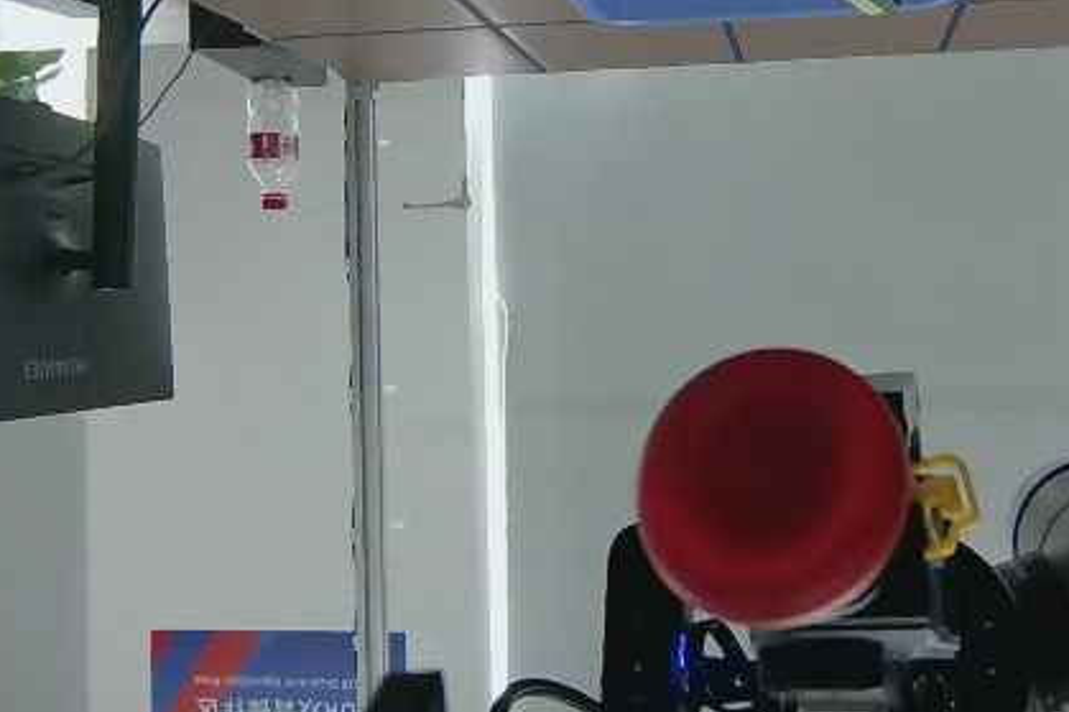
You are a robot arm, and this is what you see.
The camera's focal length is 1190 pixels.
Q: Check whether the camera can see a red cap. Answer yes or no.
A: Yes.
